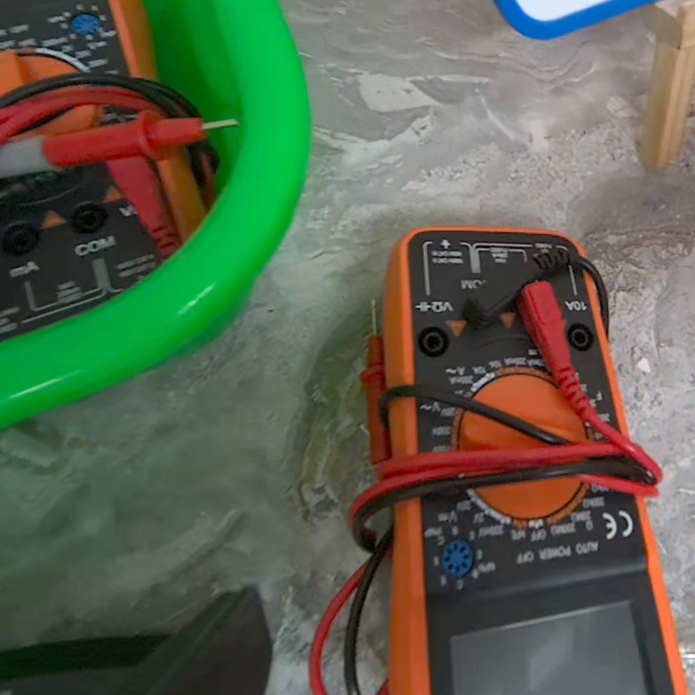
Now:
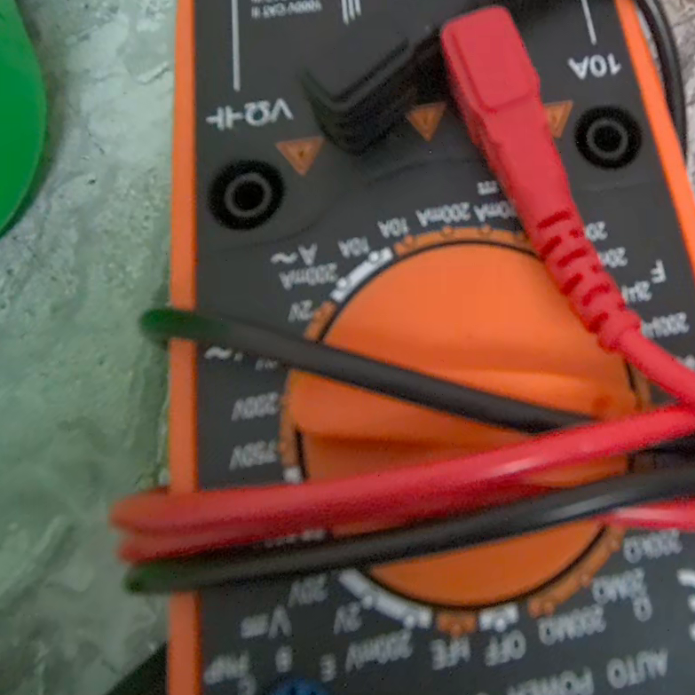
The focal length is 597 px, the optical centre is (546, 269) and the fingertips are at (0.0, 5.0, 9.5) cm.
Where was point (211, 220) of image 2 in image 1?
[418, 351]
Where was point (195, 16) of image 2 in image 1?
[408, 257]
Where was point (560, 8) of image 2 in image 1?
[562, 277]
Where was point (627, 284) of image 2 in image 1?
[587, 399]
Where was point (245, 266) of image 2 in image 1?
[434, 372]
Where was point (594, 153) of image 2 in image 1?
[574, 343]
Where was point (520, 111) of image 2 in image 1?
[554, 325]
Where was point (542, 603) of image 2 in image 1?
[552, 519]
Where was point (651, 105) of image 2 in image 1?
[598, 326]
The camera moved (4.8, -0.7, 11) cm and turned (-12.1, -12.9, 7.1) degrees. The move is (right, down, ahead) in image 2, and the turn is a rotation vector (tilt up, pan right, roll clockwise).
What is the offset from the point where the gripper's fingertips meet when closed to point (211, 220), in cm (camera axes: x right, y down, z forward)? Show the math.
Match in image 1: (418, 351)
Lens distortion: small
With the camera's turn undone = (418, 351) rotated by (12.1, 12.9, -7.1) degrees = (558, 230)
Parallax in x = 558 - 211 = 347 px
Pixels from centre = 558 - 546 = 12 px
Depth = (focal length * move right - pixels from centre * move ahead) / parallax = (597 * 4.8 - 12 * 11) / 347 = (2865.6 - 132) / 347 = 2733.6 / 347 = 7.9 cm
Right of the camera = (x - centre x) * depth / focal length = (211 - 546) * 7.9 / 597 = -4.4 cm
Down from the camera = (y - centre y) * depth / focal length = (220 - 269) * 7.9 / 597 = -0.6 cm
Offset = (right, down, depth) - fingertips = (-4.4, -0.6, 7.9) - (0.0, 5.0, 9.5) = (-4.4, -5.6, -1.6) cm
If I closed now, would that point be between the fingertips? no
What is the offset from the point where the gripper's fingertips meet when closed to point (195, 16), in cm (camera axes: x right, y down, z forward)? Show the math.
Match in image 1: (408, 257)
Lens distortion: small
With the camera's turn undone = (408, 257) rotated by (12.1, 12.9, -7.1) degrees = (535, 139)
Parallax in x = 535 - 195 = 340 px
Pixels from centre = 535 - 546 = -11 px
Depth = (focal length * move right - pixels from centre * move ahead) / parallax = (597 * 4.8 - (-11) * 11) / 340 = (2865.6 - (-121)) / 340 = 2986.6 / 340 = 8.8 cm
Right of the camera ~ -5.2 cm
Down from the camera ~ -3.5 cm
Offset = (right, down, depth) - fingertips = (-5.2, -3.5, 8.8) - (0.0, 5.0, 9.5) = (-5.2, -8.5, -0.7) cm
If I closed now, would that point be between the fingertips? no
